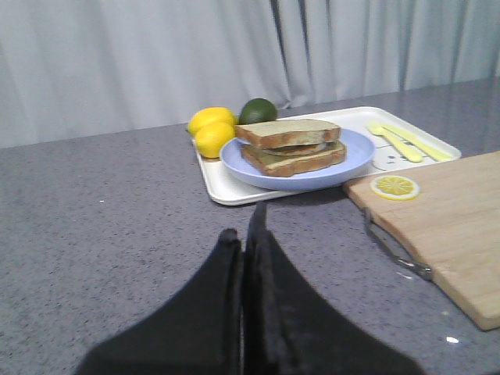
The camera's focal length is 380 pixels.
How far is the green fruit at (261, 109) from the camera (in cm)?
68.4
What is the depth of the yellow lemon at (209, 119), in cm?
66.1
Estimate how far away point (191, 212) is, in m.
0.492
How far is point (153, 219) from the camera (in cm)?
48.4
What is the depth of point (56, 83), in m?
0.700
